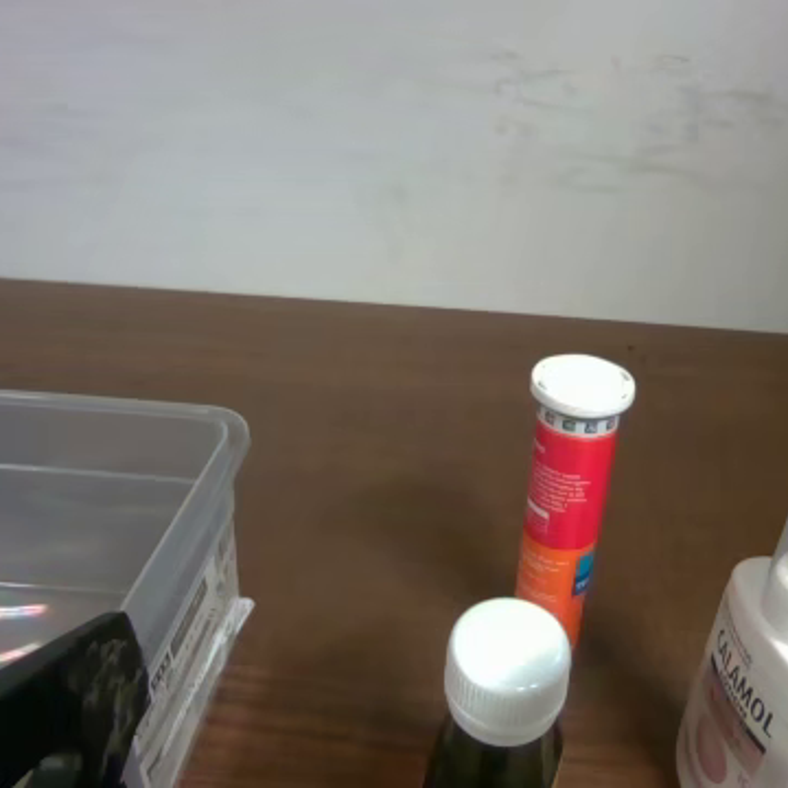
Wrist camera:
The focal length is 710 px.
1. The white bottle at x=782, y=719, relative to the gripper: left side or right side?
With the gripper as reference, the white bottle at x=782, y=719 sits to the right.
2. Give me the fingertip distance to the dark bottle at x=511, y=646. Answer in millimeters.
From the end effector fingertips to the dark bottle at x=511, y=646 it is 74 millimeters.
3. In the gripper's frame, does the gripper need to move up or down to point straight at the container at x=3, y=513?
To aim directly at the container at x=3, y=513, the end effector must shift, in its own frame, down.
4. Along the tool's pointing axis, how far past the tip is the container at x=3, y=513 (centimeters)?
Counting only the direction the gripper points, the container at x=3, y=513 is ahead of the jaw tips by 17.1 centimeters.
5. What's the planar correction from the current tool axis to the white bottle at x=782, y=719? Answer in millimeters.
Aligning the claw with the white bottle at x=782, y=719 in gripper coordinates takes 80 millimeters to the right and 87 millimeters down.
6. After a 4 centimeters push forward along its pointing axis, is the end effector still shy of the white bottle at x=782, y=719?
yes
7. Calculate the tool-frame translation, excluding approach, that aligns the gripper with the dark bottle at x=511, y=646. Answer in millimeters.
The alignment correction needed for the dark bottle at x=511, y=646 in the gripper's own frame is 7 millimeters to the right and 51 millimeters down.
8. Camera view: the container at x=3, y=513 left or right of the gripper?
The container at x=3, y=513 is positioned to the gripper's left.
